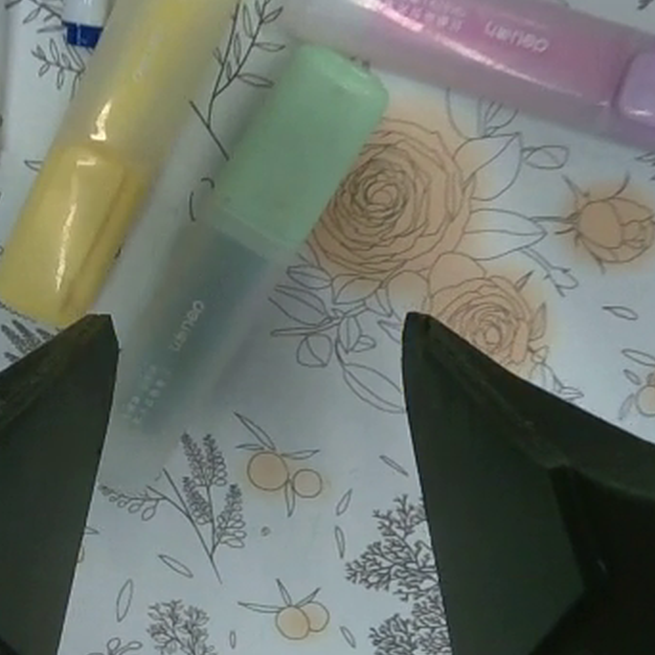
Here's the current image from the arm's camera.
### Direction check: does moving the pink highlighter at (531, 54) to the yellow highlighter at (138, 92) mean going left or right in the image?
left

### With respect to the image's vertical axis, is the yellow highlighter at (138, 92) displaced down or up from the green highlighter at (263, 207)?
up

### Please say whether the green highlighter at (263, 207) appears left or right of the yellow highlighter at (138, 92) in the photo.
right

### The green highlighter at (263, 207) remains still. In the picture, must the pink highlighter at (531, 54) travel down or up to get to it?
down

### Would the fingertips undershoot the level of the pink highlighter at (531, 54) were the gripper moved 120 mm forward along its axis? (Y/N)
N

